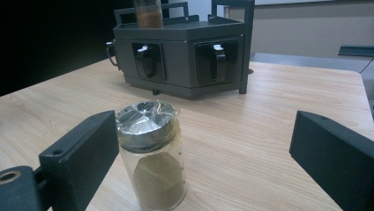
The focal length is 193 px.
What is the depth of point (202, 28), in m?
0.325
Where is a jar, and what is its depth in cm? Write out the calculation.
Pixel: (153, 159)
Edges: (123, 159), (181, 152)
Apparent span = √((181 - 123)² + (159 - 152)²) = 58 px
Physical span ≈ 5.0 cm
Depth = focal length · physical span / apparent span = 193 · 5.0 / 58 = 16.6 cm
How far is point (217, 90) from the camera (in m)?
0.386
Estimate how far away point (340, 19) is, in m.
1.293
